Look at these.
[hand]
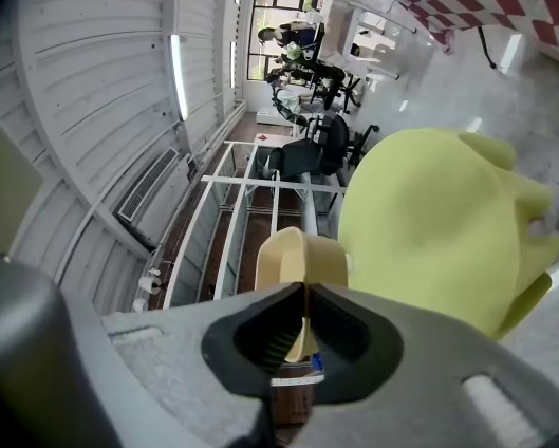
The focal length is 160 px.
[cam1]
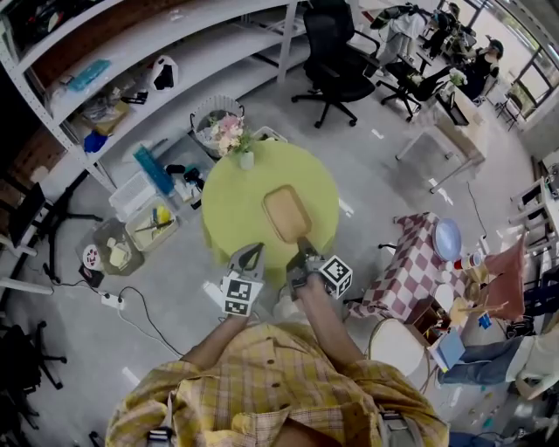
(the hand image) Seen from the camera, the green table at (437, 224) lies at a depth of twenty-one centimetres.
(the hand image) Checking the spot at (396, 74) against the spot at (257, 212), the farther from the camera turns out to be the spot at (257, 212).
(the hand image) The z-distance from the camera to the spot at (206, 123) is three hundred sixty-four centimetres.
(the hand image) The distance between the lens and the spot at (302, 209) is two hundred forty-five centimetres.
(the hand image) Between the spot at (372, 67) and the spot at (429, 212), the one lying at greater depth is the spot at (372, 67).
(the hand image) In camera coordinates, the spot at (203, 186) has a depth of two hundred ninety-eight centimetres.
